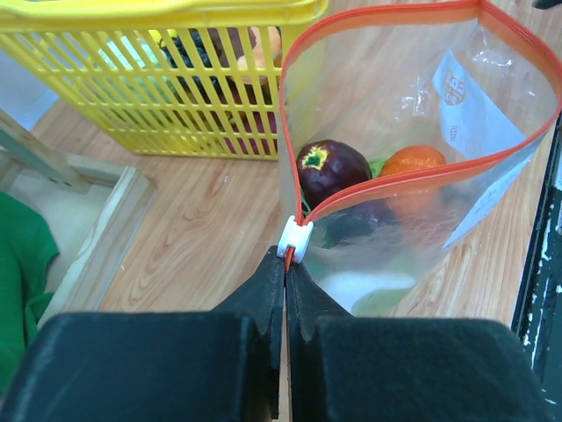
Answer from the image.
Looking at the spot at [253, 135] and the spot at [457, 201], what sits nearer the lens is the spot at [457, 201].
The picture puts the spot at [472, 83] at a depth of 0.216m.
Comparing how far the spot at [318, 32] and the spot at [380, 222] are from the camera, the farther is the spot at [318, 32].
